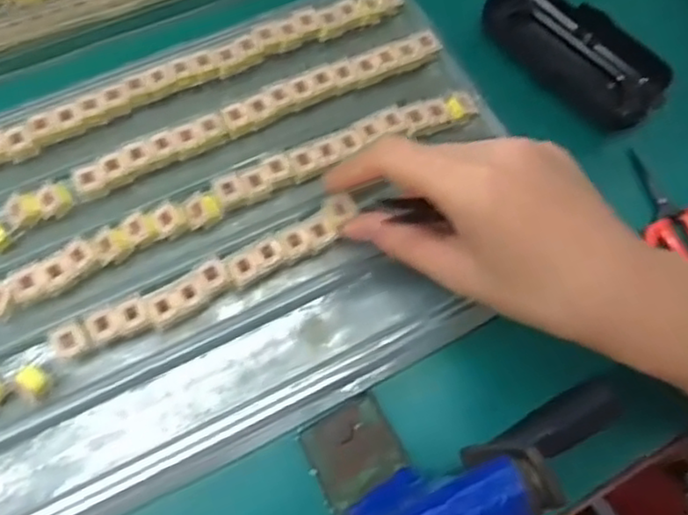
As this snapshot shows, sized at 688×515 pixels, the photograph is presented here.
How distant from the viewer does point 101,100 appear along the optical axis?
33.1cm

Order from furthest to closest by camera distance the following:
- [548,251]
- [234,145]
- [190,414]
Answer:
[234,145], [190,414], [548,251]

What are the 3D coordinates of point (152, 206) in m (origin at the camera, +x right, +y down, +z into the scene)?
(-0.097, -0.026, 0.319)

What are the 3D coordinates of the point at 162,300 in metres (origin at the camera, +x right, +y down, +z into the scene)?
(-0.087, 0.020, 0.308)

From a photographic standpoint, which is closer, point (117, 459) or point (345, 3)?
point (117, 459)

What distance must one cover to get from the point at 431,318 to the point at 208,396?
119 mm

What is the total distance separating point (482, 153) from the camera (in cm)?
28.0

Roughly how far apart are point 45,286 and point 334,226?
0.469ft

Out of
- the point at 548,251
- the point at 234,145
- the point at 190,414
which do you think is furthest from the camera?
the point at 234,145

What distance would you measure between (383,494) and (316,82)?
8.14 inches

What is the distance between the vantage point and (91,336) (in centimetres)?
29.7

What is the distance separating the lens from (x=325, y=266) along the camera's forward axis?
0.341 m

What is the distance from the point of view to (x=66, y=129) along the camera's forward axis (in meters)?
0.327

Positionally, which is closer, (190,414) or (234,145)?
(190,414)

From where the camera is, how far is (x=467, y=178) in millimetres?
277

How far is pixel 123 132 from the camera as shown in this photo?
1.158ft

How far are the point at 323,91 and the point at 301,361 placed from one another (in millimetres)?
146

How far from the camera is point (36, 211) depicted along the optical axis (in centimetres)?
31.4

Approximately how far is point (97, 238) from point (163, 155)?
0.054 meters

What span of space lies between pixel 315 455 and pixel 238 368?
53mm

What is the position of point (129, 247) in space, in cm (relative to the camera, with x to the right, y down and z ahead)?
(-10.6, -0.5, 31.5)

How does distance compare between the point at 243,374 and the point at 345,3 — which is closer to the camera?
the point at 243,374

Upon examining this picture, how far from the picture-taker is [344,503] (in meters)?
0.320
